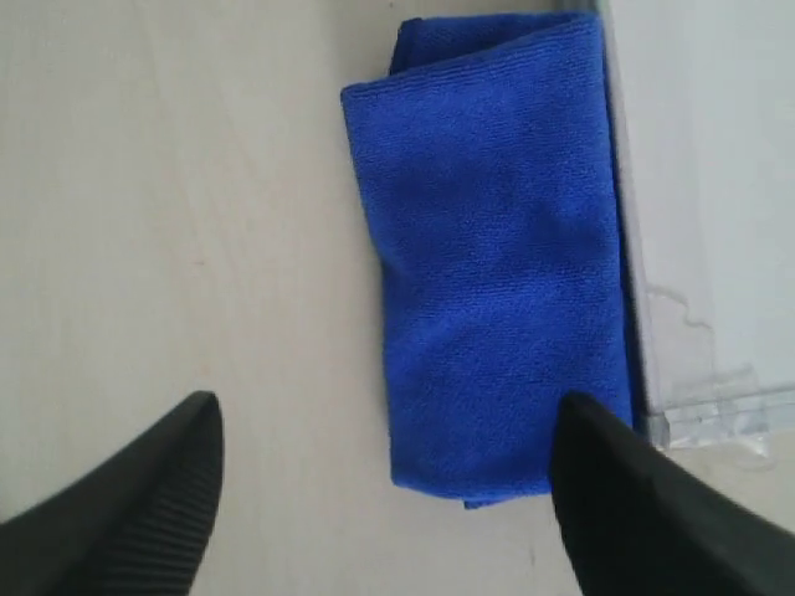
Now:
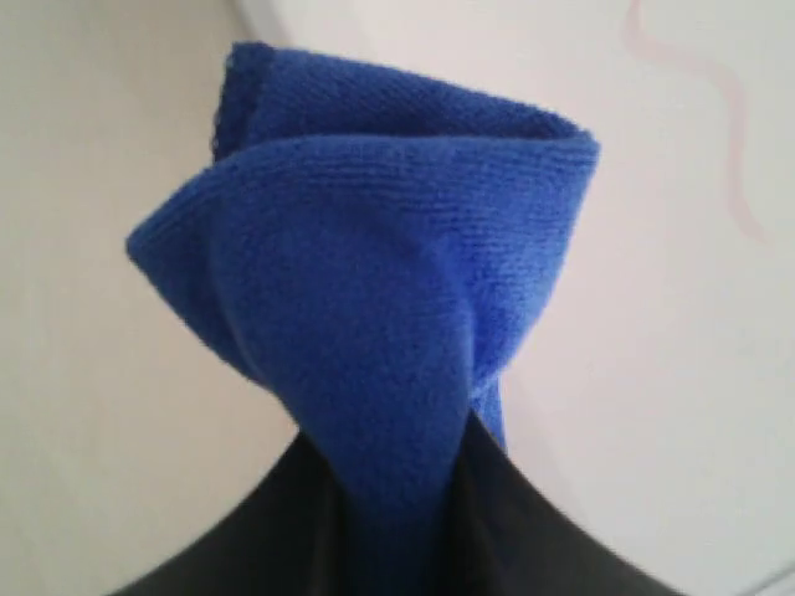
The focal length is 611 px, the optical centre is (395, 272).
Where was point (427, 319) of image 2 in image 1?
moved
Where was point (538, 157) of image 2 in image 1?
moved
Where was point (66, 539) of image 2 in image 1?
[192, 120]
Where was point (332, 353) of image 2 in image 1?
moved
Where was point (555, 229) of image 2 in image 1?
moved
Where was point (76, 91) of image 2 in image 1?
out of view
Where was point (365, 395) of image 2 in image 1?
moved
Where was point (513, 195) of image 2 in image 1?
moved
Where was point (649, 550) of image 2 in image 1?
[729, 319]
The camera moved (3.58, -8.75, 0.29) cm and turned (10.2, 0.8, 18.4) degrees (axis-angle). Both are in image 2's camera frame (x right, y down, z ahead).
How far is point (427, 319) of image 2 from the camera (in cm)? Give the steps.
In image 1: it moved, so can't triangulate
Depth ≈ 8.2 cm
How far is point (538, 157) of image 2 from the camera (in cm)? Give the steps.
In image 1: it moved, so can't triangulate
Depth ≈ 9.2 cm
